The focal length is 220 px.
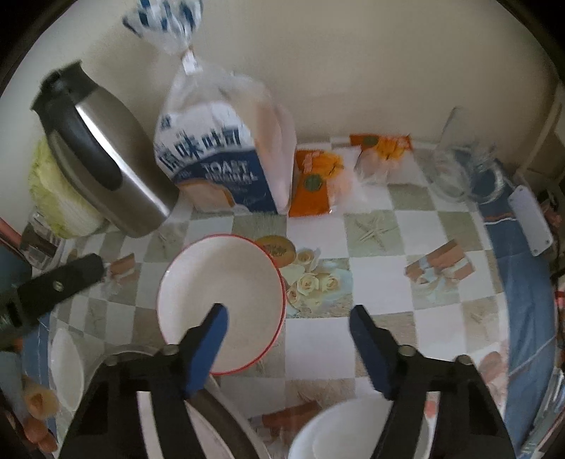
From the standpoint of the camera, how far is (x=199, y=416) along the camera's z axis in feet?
0.41

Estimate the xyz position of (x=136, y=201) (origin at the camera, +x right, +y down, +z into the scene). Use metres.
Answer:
(-0.199, -0.064, 0.234)

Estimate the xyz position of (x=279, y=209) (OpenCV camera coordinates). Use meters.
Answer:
(-0.008, -0.045, 0.247)

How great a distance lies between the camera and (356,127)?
0.959 ft

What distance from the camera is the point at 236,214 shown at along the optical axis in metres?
0.27

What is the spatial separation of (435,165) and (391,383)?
30.7cm

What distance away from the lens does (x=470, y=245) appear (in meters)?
0.21

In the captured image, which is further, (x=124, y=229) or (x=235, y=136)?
(x=124, y=229)

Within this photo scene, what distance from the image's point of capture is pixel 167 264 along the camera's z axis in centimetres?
24.9

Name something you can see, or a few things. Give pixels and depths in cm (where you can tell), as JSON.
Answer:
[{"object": "white power strip", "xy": [529, 219]}, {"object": "white bowl", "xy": [353, 427], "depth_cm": 13.2}, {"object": "steel kettle", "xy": [106, 169]}, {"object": "bread bag", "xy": [226, 155], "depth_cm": 17.0}]

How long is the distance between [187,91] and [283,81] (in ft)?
0.49

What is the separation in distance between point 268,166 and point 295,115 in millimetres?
163

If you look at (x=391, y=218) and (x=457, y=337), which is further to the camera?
(x=391, y=218)

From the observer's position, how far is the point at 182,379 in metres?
0.06

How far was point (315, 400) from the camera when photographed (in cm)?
16.9

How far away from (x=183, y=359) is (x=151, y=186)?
0.844 feet

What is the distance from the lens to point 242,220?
0.26 m

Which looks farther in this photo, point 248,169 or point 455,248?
point 455,248
